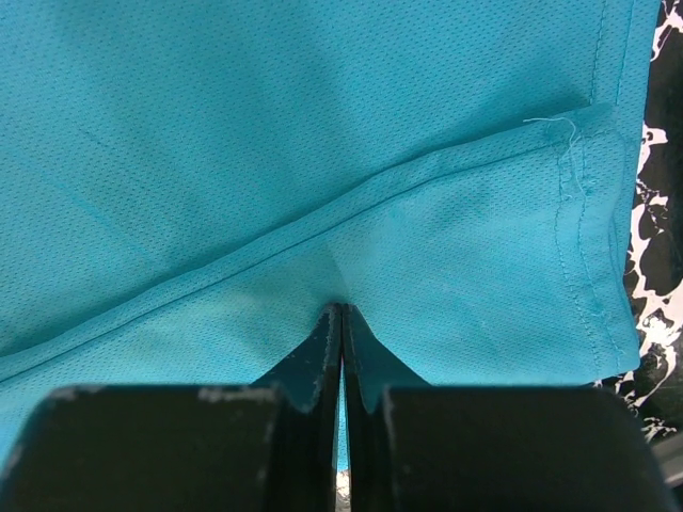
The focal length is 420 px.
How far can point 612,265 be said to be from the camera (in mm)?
156

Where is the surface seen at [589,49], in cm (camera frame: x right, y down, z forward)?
(7.5, -6.5, 12.8)

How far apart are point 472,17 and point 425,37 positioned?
0.048ft

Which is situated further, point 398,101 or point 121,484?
point 398,101

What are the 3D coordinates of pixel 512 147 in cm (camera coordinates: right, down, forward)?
(5.2, -3.5, 13.1)

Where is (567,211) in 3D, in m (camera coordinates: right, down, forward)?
(0.075, -0.017, 0.141)

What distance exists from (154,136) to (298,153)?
0.041 m

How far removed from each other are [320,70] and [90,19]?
0.059 metres

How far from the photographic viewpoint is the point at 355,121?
0.412 feet

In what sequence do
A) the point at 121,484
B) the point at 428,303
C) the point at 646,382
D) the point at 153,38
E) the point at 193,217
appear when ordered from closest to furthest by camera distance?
the point at 121,484 < the point at 153,38 < the point at 193,217 < the point at 428,303 < the point at 646,382

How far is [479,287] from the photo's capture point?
0.497 feet

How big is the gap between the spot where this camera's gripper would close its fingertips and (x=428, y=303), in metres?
0.032

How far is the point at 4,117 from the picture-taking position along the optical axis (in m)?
0.109

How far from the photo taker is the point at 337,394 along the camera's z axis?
8.3 centimetres

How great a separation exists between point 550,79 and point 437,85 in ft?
0.122

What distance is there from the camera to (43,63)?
0.344 ft

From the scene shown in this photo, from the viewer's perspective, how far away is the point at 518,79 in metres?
0.129

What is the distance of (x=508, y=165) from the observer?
0.430ft

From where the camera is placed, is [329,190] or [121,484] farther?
[329,190]

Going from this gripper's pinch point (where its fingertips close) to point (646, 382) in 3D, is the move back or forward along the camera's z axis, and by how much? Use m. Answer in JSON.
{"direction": "forward", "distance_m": 0.057}

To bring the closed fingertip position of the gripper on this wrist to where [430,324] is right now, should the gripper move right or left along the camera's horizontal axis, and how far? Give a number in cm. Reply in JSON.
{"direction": "right", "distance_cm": 3.3}

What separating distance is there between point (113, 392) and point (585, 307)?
0.169 m

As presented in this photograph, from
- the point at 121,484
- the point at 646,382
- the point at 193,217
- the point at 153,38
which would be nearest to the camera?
the point at 121,484

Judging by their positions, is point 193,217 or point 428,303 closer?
point 193,217

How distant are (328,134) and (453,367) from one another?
10.1cm

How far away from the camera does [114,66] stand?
0.108m

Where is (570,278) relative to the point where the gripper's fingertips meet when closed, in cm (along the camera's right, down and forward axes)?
(8.5, -1.3, 0.5)
